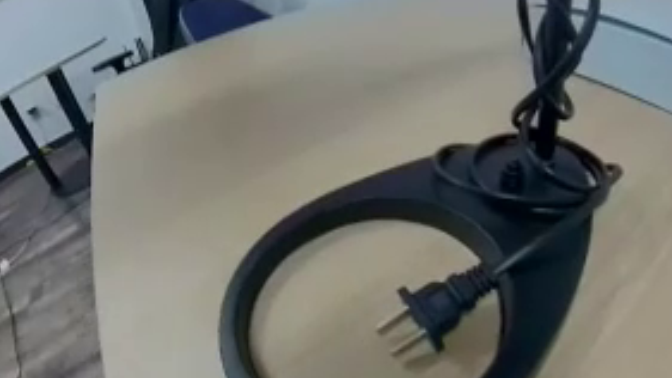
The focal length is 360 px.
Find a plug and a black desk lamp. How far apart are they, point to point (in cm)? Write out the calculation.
Plug: at (436, 307), depth ~ 14.0 cm
Black desk lamp: at (520, 197), depth ~ 16.3 cm
Offset across the image ~ 6.5 cm
Depth offset = 16.3 - 14.0 = 2.3 cm
Distance = sqrt(offset across the image**2 + depth offset**2) = sqrt(6.5**2 + 2.3**2) = 6.9 cm
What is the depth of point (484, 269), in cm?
14.7
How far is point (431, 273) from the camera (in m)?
0.172
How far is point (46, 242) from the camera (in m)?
1.635
